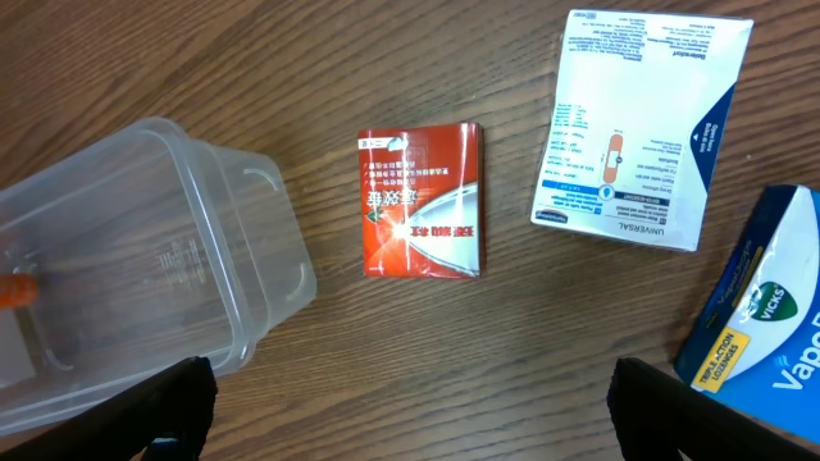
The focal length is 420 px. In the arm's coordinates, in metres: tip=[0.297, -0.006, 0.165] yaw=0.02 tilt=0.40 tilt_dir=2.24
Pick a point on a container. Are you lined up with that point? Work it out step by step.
Container: pixel (149, 229)
Where the gripper would land: (471, 263)
Offset right in the picture ≈ -0.262 m
Offset up in the picture ≈ 0.006 m
Picture right, in the arm's axes = (cos(yaw), sin(yaw)) = (cos(0.02), sin(0.02)) = (1.000, 0.020)
Picture up, in the arm's axes = (-sin(yaw), cos(yaw)) = (-0.020, 1.000)
Move = offset right · picture right + offset up · picture up = -0.262 · (1.000, 0.020) + 0.006 · (-0.020, 1.000) = (-0.262, 0.001) m
New position = tip + move = (0.297, -0.006) + (-0.262, 0.001) = (0.035, -0.005) m
Length of the move = √((-0.262)² + 0.001²) = 0.262 m
Lined up (within 0.02 m)? 0.262 ≥ 0.02, so no
